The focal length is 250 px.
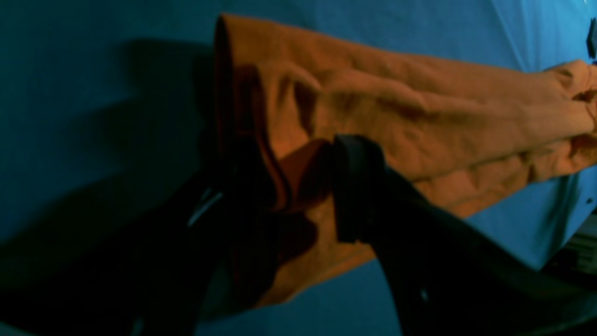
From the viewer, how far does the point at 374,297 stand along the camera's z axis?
0.561 ft

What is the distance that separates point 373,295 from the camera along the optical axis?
17.1 cm

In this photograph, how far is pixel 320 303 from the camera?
0.486 ft

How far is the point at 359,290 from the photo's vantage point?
163mm

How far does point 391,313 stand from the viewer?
18.3cm

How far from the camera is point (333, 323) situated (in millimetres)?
156

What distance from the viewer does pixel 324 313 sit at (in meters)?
0.151

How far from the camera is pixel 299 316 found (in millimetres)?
142
